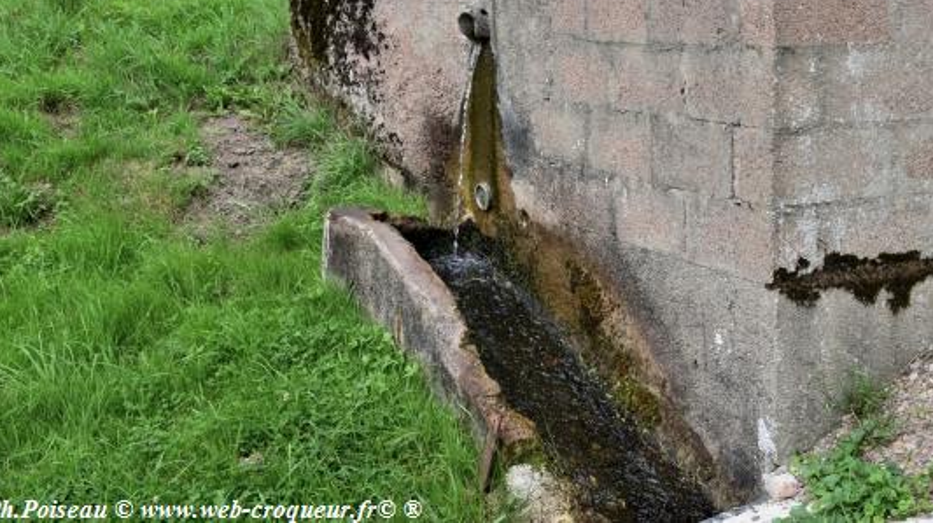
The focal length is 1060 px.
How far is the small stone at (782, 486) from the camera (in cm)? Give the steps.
Edges: (764, 486), (801, 486)
Physical size ≈ 10.7 cm
Size in the image = 801 - 764 = 37 px
Distance from the camera = focal length * physical size / size in the image = 1060 * 10.7 / 37 = 306.5 cm
